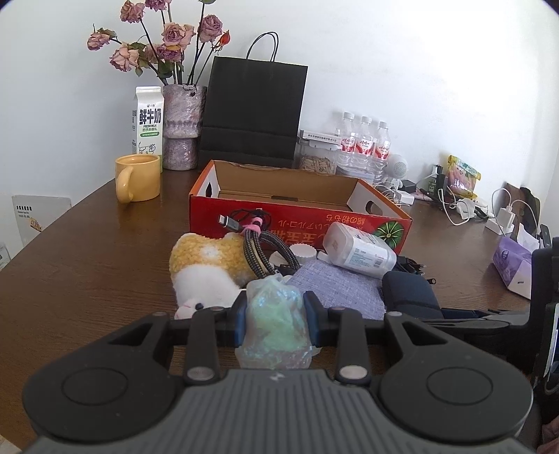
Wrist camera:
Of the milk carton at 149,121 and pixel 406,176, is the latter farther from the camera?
Yes
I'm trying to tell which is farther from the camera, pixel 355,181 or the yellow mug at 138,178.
The more distant is pixel 355,181.
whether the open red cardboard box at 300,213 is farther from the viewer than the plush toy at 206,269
Yes
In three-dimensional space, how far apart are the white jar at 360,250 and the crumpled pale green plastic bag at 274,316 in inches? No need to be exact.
Straight line: 8 in.
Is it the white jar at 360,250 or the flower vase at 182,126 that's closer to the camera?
the white jar
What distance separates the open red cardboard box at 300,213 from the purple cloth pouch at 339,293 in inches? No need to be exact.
roughly 5 in
